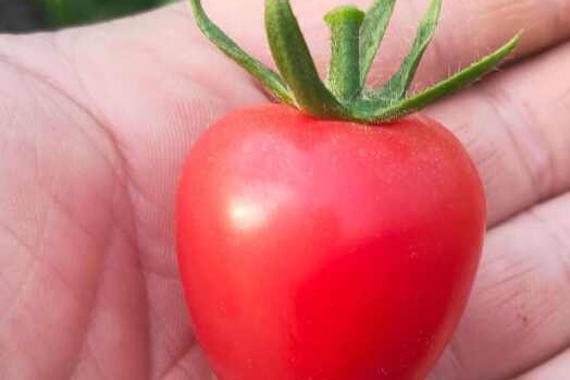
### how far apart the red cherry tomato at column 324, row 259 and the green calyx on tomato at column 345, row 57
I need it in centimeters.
2.5 cm

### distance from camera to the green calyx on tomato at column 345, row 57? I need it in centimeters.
21.9 cm

